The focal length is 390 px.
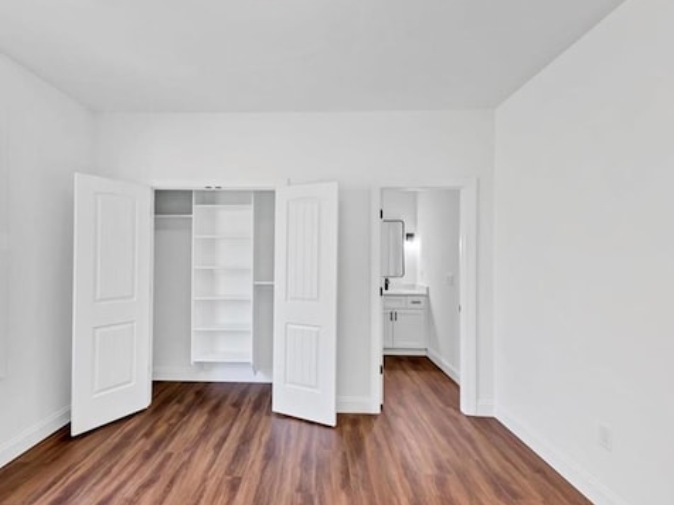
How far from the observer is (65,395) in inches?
122

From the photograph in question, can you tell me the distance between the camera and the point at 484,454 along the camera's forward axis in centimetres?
303

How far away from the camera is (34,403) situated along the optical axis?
108 inches

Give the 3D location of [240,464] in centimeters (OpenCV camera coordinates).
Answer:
(-67, 145, 267)

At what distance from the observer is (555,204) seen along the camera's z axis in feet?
9.47

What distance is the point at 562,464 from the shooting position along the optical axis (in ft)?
9.12

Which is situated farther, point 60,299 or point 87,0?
point 60,299

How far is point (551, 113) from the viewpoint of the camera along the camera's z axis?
2918 mm

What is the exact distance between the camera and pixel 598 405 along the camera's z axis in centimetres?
248

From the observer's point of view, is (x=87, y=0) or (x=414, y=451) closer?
(x=87, y=0)

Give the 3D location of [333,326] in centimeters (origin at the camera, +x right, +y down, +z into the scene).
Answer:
(-5, 63, 342)

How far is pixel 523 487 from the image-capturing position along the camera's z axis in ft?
8.64

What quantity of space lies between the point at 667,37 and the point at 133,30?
278 centimetres

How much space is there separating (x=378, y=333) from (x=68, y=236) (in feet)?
9.36

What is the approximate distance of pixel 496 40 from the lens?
2.54m

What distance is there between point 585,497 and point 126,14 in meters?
3.85

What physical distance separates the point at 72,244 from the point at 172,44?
6.17 feet

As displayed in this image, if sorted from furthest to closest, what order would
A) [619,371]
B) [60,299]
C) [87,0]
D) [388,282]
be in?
[388,282] > [60,299] > [619,371] > [87,0]

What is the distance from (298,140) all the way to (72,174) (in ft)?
6.65

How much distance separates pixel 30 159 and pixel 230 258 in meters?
2.06

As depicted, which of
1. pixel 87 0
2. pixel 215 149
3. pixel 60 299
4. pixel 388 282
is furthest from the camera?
pixel 388 282

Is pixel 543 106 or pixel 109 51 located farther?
pixel 543 106

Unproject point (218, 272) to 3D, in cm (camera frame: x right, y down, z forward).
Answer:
(-132, 22, 425)
